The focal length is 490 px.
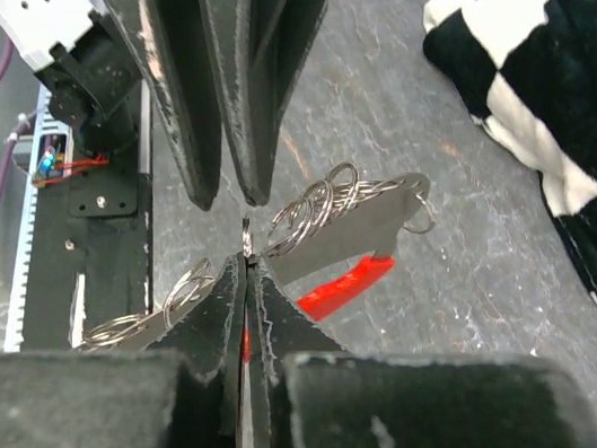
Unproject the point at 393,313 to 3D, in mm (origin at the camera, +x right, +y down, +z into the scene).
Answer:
(89, 84, 475)

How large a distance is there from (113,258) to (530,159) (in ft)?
1.488

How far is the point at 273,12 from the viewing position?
134 millimetres

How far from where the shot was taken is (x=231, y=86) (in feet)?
0.415

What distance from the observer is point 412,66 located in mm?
618

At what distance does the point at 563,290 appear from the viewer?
50.8 centimetres

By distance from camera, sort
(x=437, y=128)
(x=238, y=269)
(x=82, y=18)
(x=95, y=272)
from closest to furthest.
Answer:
(x=238, y=269), (x=82, y=18), (x=95, y=272), (x=437, y=128)

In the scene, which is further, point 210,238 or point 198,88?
point 210,238

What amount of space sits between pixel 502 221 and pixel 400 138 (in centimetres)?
14.1

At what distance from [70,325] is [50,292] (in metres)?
0.039

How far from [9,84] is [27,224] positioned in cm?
19.0

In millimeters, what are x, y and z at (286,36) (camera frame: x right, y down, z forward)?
(-4, -61, 157)

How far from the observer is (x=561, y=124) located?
0.472 meters

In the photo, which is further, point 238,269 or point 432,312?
point 432,312

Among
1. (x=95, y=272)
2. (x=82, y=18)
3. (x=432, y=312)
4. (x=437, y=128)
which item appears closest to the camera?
(x=82, y=18)

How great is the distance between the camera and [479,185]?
1.807ft

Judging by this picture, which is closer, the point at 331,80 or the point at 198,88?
the point at 198,88

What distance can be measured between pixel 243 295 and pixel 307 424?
3.25 inches

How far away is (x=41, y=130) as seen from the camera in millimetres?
513

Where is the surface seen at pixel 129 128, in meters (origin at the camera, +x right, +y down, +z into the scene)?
(-0.177, -0.100, 0.492)

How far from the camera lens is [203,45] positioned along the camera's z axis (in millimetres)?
148

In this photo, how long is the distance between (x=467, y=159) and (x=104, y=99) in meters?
0.392

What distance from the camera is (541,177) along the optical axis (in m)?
0.563
